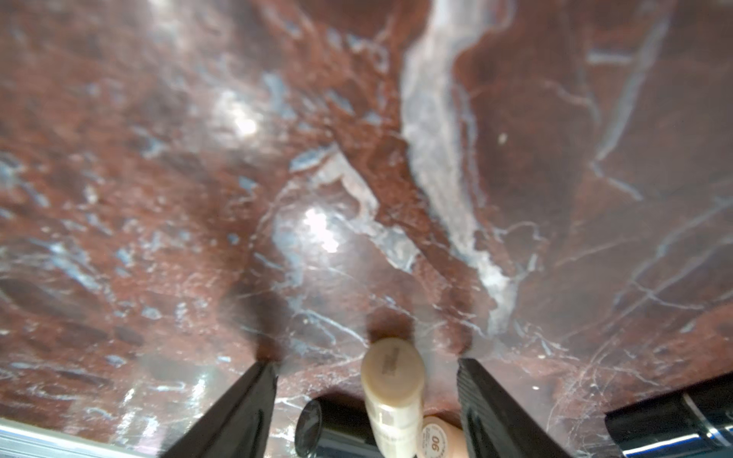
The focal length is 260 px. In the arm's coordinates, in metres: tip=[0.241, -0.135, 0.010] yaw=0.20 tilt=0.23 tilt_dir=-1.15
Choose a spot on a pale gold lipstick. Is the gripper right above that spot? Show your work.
Pale gold lipstick: pixel (392, 381)
Going straight down, the gripper lands at: (365, 372)
Offset right in the picture ≈ 0.008 m
Offset up in the picture ≈ 0.022 m, after correcting for the viewing angle (in raw pixels, the point is below the landing spot)
Picture right, in the arm's axes = (cos(yaw), sin(yaw)) = (cos(0.20), sin(0.20)) = (0.980, 0.199)
Picture up, in the arm's axes = (-sin(yaw), cos(yaw)) = (-0.199, 0.980)
Move = offset right * picture right + offset up * picture up = 0.008 * (0.980, 0.199) + 0.022 * (-0.199, 0.980) = (0.003, 0.023) m
New position = tip + move = (0.241, -0.135) + (0.003, 0.023) = (0.244, -0.112) m
Distance to move = sqrt(0.003^2 + 0.023^2) = 0.023 m
Lined up (within 0.02 m)? 0.023 >= 0.02, so no
